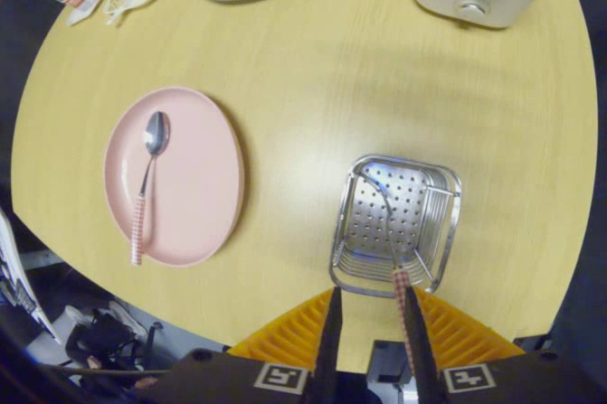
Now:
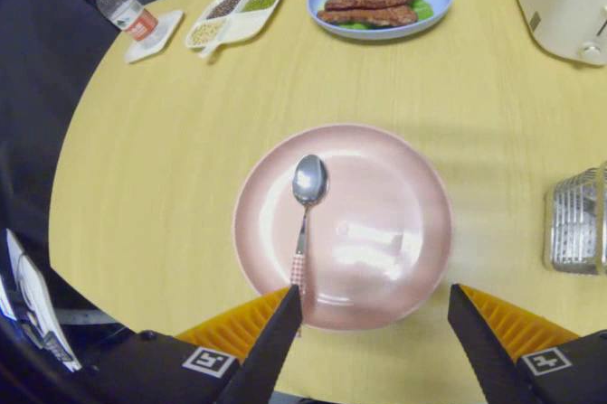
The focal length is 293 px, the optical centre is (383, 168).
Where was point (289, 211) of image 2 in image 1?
[139, 159]
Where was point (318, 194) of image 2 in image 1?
[162, 146]
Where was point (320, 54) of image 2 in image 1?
[192, 16]
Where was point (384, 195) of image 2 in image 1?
[201, 152]
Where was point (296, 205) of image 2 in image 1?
[146, 155]
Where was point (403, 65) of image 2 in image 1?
[252, 24]
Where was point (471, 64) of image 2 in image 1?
[321, 20]
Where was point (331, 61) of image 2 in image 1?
[197, 23]
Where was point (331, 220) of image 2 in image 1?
[166, 170]
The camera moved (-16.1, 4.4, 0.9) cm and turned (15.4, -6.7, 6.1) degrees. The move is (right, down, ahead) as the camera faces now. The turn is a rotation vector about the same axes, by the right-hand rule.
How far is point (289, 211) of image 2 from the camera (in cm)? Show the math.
Match in image 1: (139, 159)
Lens distortion: too large to triangulate
Estimated depth ≈ 27.2 cm
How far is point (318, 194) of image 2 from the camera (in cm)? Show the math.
Match in image 1: (162, 146)
Lens distortion: too large to triangulate
Estimated depth ≈ 27.1 cm
